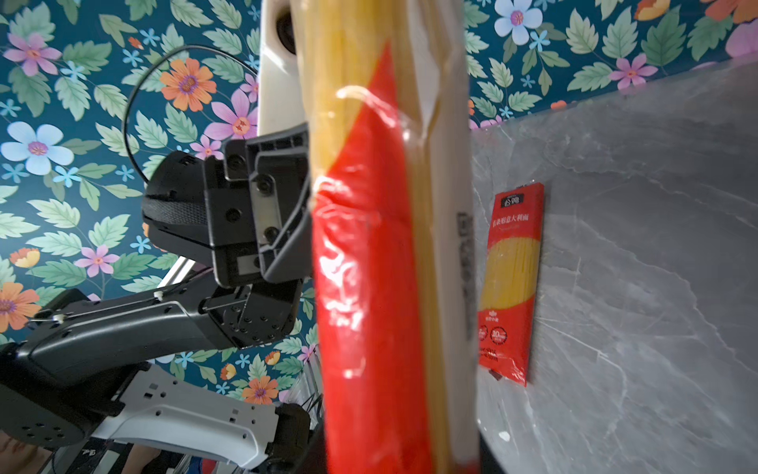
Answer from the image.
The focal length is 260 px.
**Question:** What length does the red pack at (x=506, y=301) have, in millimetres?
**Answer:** About 283 millimetres.

